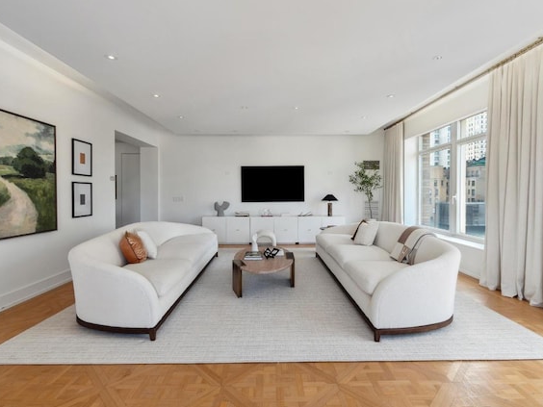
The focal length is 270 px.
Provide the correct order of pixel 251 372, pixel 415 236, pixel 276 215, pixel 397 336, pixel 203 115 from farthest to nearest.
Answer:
pixel 276 215, pixel 203 115, pixel 415 236, pixel 397 336, pixel 251 372

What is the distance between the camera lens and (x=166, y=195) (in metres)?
7.01

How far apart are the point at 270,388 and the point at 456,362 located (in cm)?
141

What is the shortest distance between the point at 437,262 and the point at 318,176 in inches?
190

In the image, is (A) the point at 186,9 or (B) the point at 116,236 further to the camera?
(B) the point at 116,236

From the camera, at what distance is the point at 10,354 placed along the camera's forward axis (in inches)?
84.3

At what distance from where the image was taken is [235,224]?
21.6 feet

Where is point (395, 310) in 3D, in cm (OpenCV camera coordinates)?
(104, 90, 231)

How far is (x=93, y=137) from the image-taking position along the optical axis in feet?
14.7

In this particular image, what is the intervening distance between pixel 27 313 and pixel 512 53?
244 inches

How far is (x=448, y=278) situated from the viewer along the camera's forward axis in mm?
2412

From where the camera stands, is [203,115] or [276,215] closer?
[203,115]

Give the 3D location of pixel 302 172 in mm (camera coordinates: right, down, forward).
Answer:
(799, -786, 7001)

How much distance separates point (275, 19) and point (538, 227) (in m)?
3.41

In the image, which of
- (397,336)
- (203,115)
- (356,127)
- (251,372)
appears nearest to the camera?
(251,372)

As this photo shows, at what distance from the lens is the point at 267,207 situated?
7.01m

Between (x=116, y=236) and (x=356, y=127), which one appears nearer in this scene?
(x=116, y=236)

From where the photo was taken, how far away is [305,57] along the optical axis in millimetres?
2766

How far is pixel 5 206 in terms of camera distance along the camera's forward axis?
2.97m

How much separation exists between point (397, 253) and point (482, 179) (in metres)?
2.19

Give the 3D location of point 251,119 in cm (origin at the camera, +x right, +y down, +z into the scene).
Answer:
(-37, -158, 518)

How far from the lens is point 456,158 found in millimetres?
4707

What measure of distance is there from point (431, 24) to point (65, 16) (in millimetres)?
2866
